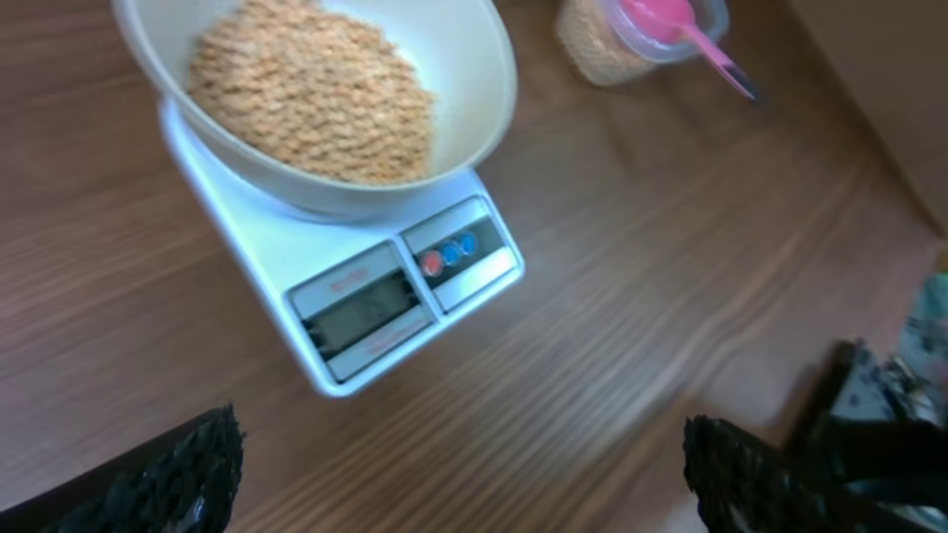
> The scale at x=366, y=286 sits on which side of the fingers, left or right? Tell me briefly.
My answer: left.
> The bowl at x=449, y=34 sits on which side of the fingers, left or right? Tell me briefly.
My answer: left.
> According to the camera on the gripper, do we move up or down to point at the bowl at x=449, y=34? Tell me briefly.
Camera frame says up.
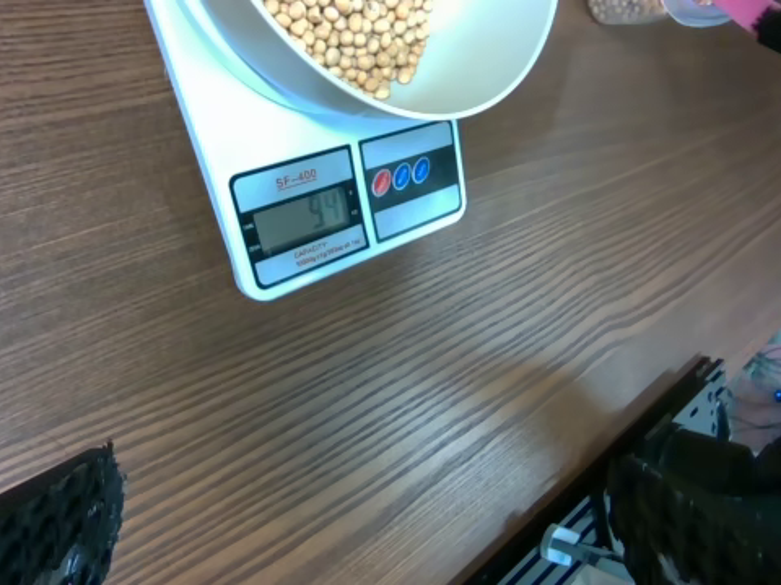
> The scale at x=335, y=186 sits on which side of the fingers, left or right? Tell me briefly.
My answer: left.
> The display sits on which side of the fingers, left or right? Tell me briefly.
My answer: left.
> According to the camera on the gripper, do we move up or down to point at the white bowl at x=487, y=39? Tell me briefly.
Camera frame says up.
